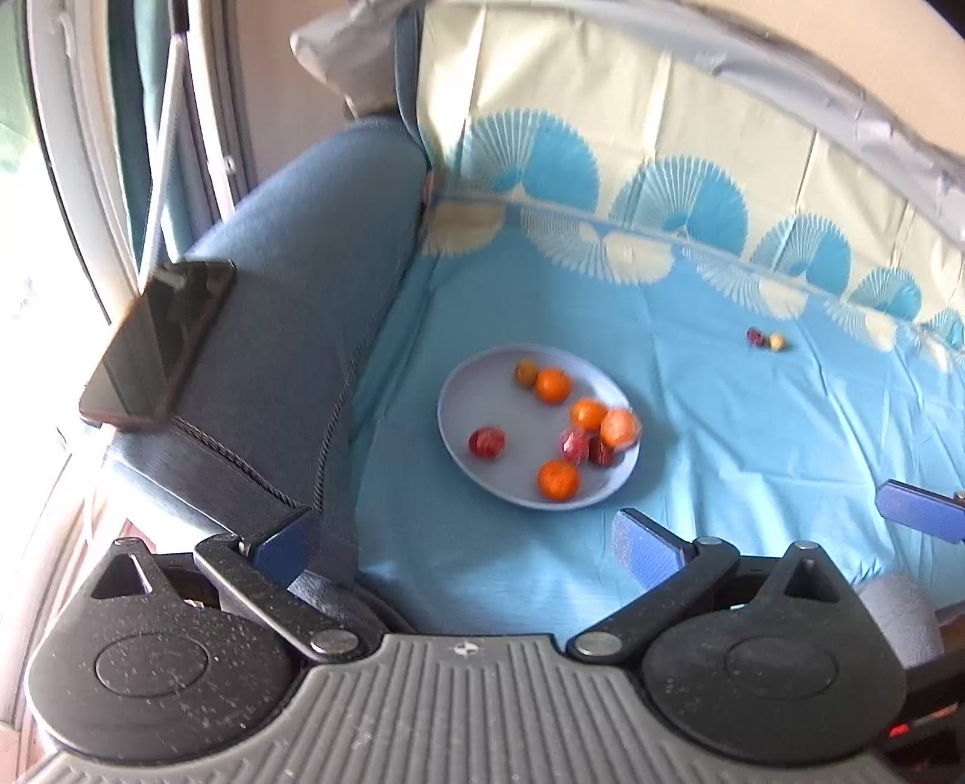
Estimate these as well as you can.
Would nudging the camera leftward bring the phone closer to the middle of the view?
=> yes
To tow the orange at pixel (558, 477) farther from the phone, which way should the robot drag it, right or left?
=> right
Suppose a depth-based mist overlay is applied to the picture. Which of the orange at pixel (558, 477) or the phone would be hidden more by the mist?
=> the orange
